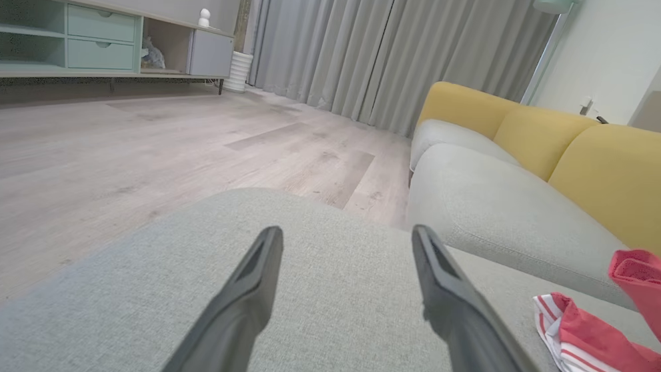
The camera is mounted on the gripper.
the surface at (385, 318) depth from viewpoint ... 0.270 meters
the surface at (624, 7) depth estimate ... 1.960 meters
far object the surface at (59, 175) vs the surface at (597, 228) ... the surface at (59, 175)
